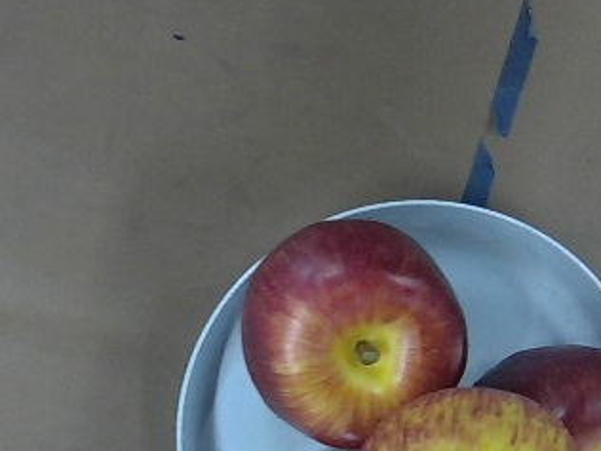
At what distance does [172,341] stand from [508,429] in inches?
5.89

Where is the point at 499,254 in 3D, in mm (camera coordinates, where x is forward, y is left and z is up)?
(340, -75, -11)

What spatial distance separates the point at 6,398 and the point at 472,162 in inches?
8.05

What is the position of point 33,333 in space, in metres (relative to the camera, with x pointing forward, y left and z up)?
(0.337, 0.105, -0.042)

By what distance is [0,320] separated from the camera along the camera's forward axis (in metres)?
0.335

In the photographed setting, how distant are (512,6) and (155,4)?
5.28 inches

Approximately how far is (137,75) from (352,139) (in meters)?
0.085

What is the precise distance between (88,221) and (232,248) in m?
0.057

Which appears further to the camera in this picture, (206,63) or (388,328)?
(206,63)

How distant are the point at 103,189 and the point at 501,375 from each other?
16.2 cm

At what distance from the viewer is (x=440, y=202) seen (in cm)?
32.7

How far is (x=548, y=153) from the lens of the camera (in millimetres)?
350

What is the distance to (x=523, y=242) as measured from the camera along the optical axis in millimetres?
335

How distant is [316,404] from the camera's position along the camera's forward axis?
0.277 meters

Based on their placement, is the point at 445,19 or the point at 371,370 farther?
the point at 445,19

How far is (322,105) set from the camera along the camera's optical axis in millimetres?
341

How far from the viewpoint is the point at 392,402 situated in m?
0.281

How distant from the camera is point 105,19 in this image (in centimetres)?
33.1

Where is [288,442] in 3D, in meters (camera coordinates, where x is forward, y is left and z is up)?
(0.343, 0.005, -0.086)

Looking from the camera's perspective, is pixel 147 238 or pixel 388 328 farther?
pixel 147 238

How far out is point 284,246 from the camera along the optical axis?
0.954 ft
